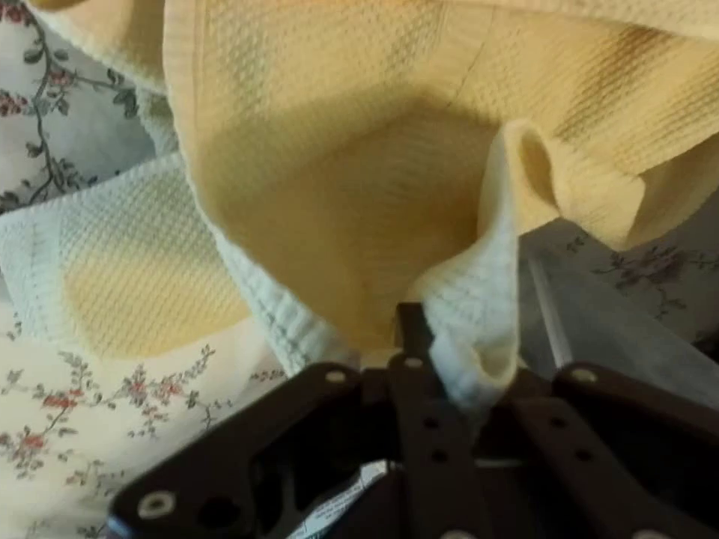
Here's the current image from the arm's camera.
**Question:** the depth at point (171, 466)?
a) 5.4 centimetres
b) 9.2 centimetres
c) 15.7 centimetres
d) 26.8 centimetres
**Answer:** b

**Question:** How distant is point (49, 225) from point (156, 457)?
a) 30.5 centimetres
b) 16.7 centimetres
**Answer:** a

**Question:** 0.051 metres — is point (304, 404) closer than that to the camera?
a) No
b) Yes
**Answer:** a

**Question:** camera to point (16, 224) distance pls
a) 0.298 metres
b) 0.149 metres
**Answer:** a

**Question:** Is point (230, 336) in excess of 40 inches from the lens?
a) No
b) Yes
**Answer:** a

